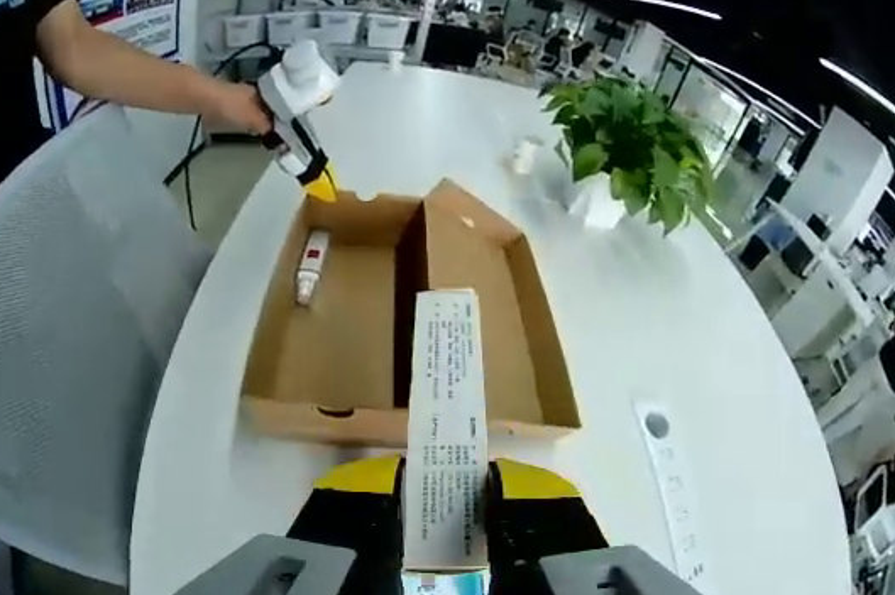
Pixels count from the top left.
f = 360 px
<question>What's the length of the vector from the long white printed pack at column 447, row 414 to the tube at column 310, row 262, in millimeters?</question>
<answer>348 millimetres or so.</answer>
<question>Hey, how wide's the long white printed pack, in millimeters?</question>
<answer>I'd say 26 millimetres.</answer>
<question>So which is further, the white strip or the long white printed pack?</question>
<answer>The white strip, by depth.</answer>
